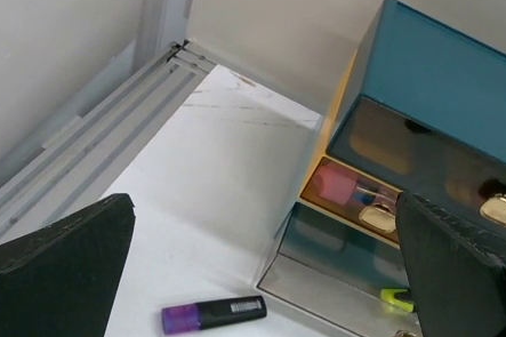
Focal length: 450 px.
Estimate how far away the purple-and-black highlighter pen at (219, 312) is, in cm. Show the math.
Physical span ≈ 10.5 cm
Edges: (162, 322), (265, 305)
Span in pixels = sqrt((265 - 162)^2 + (322 - 305)^2) = 104 px
Depth = focal length * physical span / span in pixels = 450 * 10.5 / 104 = 45.4 cm
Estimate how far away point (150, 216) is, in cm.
49.8
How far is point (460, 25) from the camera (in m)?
0.614
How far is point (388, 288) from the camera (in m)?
0.524
